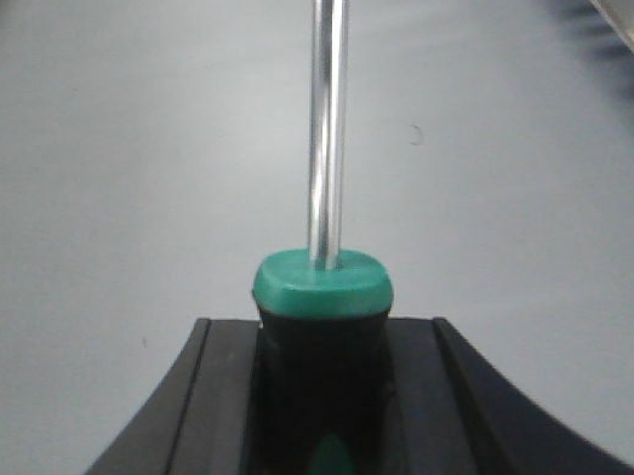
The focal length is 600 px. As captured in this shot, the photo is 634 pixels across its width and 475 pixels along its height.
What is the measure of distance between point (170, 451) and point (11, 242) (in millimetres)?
1544

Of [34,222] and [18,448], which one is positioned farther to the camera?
[34,222]

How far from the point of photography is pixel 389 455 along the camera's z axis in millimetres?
89

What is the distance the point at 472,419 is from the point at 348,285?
2.7cm

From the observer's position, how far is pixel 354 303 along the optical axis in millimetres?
98

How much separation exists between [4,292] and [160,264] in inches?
13.62

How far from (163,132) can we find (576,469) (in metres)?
1.671

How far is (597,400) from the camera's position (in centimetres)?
133.8

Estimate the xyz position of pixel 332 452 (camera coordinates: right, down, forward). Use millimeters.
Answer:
(3, 37, 105)

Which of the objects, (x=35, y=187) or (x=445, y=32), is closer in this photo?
(x=35, y=187)

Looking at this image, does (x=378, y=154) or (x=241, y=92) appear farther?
(x=241, y=92)

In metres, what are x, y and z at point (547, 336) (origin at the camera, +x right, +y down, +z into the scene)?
(0.534, 0.229, 1.419)

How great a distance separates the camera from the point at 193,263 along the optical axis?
1.303 m

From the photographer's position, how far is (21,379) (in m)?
1.296

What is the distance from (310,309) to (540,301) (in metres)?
1.473

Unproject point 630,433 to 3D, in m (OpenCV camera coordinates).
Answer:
(0.658, 0.409, 1.294)

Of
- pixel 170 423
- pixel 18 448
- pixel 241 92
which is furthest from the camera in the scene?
pixel 241 92

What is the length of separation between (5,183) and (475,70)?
132.7 cm

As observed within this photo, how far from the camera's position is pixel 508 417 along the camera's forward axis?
86mm

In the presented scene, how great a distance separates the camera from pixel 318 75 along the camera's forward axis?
0.386 feet

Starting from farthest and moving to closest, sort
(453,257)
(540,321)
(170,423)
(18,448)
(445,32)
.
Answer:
(445,32) > (540,321) > (453,257) > (18,448) > (170,423)

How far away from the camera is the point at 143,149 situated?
1618mm

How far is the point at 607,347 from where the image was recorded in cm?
139.4
